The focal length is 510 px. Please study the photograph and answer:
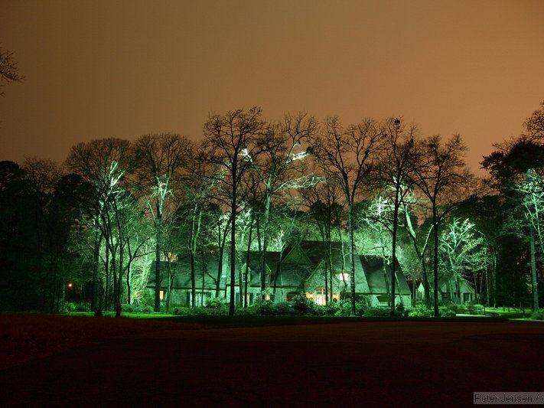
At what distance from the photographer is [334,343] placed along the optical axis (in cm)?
1558

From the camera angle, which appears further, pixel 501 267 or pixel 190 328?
pixel 501 267

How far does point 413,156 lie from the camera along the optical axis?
40436 millimetres

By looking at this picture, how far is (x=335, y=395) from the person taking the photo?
329 inches

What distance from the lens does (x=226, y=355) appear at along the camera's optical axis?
1303cm

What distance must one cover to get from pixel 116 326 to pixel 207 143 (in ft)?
57.8

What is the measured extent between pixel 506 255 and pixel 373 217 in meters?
27.5

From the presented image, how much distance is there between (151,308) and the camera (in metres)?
45.6

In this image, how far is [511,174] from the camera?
145 ft

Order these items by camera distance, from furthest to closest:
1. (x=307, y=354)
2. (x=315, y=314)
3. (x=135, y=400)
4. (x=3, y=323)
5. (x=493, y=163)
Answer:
(x=493, y=163), (x=315, y=314), (x=3, y=323), (x=307, y=354), (x=135, y=400)

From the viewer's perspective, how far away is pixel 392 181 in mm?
40866

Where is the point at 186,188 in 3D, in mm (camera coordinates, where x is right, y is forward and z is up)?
(-7476, 44023, 1335)

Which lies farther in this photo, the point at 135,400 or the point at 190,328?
the point at 190,328

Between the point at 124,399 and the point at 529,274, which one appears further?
the point at 529,274

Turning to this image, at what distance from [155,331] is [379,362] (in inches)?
502

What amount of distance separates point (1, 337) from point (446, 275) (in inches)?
2871

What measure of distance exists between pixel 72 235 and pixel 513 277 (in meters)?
50.8

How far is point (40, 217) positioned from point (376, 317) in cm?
3745

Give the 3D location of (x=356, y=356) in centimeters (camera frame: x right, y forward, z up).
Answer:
(209, 1256, -378)

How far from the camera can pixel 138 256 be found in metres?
47.7

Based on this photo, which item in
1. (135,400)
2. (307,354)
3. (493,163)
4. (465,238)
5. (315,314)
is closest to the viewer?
(135,400)

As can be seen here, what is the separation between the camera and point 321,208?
190 feet

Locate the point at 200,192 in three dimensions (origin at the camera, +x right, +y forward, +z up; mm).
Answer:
(-6066, 42562, 968)
